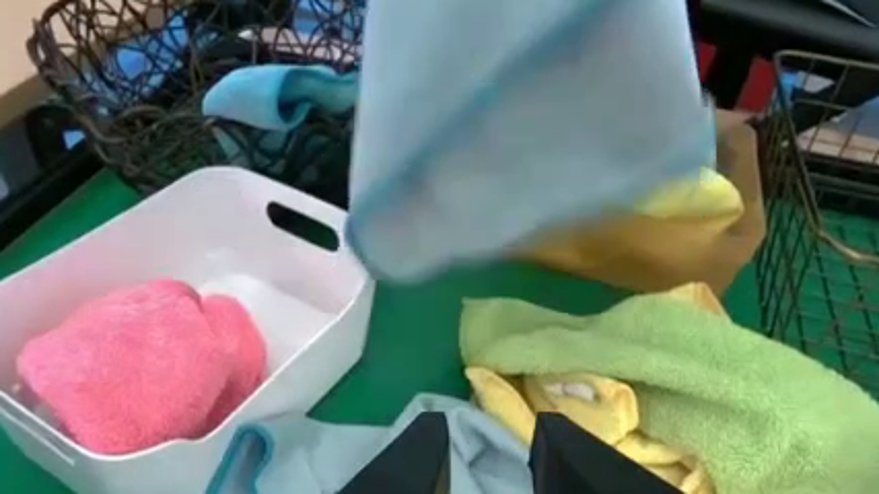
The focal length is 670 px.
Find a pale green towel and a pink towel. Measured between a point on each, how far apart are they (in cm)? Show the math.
Pale green towel: at (803, 447), depth ≈ 28.9 cm
Pink towel: at (145, 369), depth ≈ 26.3 cm
Offset across the image ≈ 27.9 cm
Depth offset = 28.9 − 26.3 = 2.6 cm
Total distance = √(offset across the image² + depth offset²) = √(27.9² + 2.6²) = 28.0 cm
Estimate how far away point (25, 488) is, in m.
0.334
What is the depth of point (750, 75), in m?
0.855
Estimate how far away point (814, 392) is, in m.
0.307
